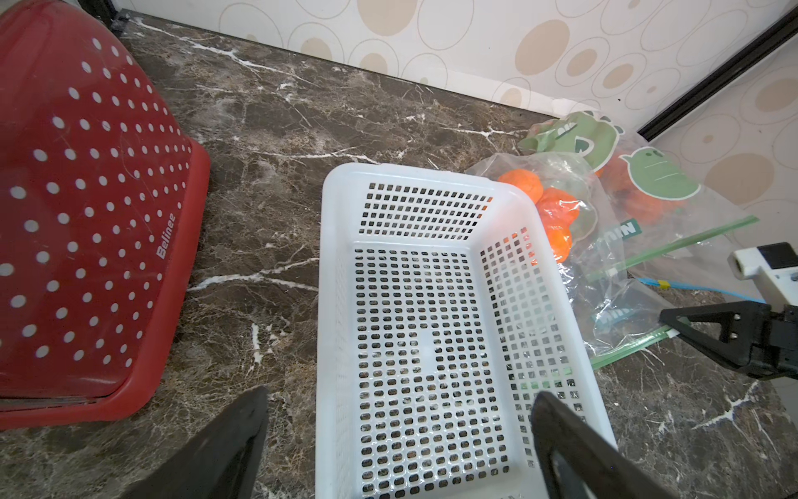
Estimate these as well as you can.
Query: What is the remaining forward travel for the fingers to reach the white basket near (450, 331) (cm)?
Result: 21.3 cm along the approach axis.
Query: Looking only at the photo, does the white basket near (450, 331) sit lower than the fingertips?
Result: No.
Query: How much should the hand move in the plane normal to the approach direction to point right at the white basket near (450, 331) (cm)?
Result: You'd move 7.0 cm right and 16.3 cm down.
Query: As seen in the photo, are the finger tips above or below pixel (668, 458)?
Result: In the photo, the finger tips are above pixel (668, 458).
